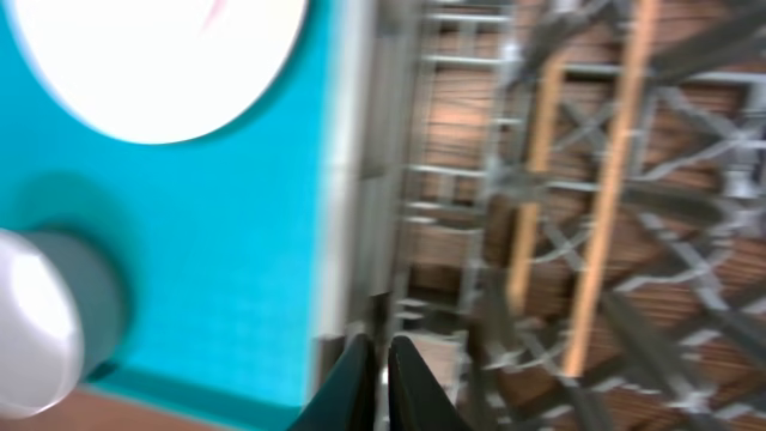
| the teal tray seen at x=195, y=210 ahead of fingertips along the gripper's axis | 15.2 centimetres |
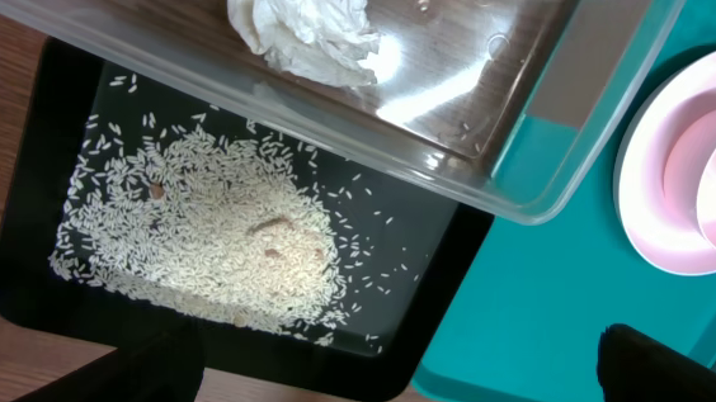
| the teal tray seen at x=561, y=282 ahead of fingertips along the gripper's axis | 21.2 centimetres |
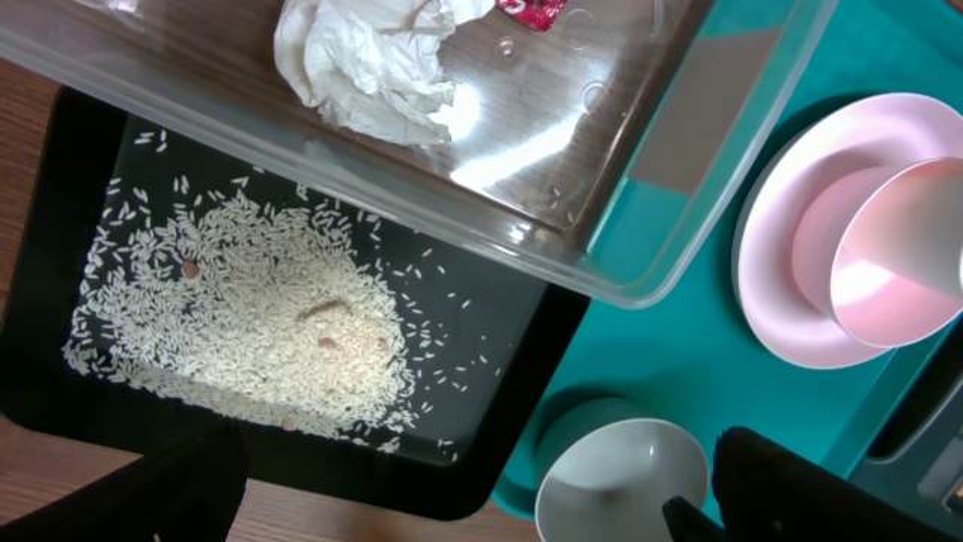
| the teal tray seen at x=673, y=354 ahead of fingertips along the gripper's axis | 21.4 centimetres |
